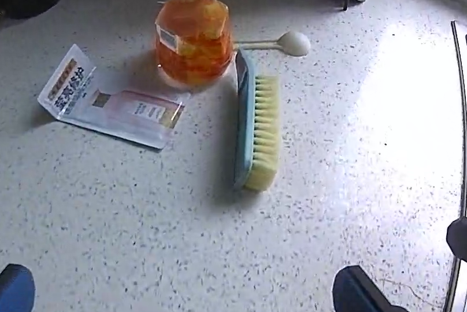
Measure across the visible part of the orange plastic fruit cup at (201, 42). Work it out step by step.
True span ≈ 6.4 cm
Opposite edges: (155, 42), (234, 42)
Span in the image = 234 − 155 = 79 px
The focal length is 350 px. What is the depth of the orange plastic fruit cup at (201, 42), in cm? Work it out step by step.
Distance = focal length × true span ÷ span in the image = 350 × 6.4 ÷ 79 = 28.4 cm
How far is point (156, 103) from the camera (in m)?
0.289
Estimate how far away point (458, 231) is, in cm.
10.2
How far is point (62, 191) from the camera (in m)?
0.261
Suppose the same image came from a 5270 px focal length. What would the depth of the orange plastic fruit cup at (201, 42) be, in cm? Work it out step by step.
Distance = focal length × true span ÷ span in the image = 5270 × 6.4 ÷ 79 = 426.9 cm
